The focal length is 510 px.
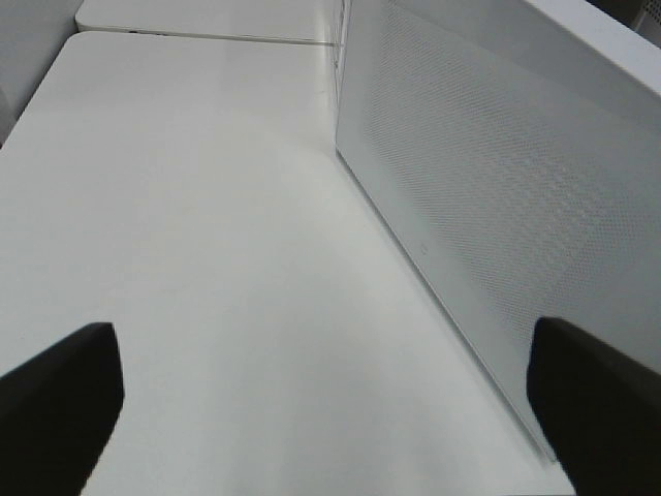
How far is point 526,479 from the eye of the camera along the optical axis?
1.036 ft

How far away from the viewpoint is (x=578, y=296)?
262 mm

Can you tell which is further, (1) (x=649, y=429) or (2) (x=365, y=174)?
(2) (x=365, y=174)

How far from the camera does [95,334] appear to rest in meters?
0.11

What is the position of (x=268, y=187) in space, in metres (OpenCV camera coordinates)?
(-0.057, -0.035, 0.475)

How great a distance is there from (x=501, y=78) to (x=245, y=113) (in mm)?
335

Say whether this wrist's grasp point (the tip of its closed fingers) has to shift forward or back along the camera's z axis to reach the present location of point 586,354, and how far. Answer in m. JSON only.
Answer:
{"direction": "back", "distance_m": 0.021}

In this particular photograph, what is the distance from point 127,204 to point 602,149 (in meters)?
0.37

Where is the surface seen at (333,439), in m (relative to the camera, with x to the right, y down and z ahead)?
(0.003, 0.135, 0.324)

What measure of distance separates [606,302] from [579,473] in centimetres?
16.7

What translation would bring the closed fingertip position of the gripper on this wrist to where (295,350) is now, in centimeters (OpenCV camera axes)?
(-2.3, 5.8, 24.3)

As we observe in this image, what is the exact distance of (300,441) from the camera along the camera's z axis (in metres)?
0.32

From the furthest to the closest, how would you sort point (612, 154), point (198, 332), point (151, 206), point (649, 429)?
1. point (151, 206)
2. point (198, 332)
3. point (612, 154)
4. point (649, 429)

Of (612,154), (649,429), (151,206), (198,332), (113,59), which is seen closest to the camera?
(649,429)

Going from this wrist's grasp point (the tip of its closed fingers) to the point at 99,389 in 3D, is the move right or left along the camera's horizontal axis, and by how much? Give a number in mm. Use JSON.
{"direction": "left", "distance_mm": 48}

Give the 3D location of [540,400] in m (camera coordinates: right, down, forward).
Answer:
(0.048, 0.040, 0.116)

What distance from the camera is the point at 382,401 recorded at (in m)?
0.34

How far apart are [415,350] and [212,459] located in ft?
0.51

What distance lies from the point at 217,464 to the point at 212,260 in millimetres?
157

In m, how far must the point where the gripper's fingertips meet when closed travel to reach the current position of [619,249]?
0.17

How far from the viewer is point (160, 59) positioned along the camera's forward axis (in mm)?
612

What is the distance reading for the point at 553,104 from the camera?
246mm

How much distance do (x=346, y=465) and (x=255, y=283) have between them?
150mm

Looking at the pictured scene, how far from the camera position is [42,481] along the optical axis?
0.09 metres

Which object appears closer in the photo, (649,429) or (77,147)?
(649,429)

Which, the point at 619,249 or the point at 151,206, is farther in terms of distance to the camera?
the point at 151,206

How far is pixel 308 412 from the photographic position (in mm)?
334
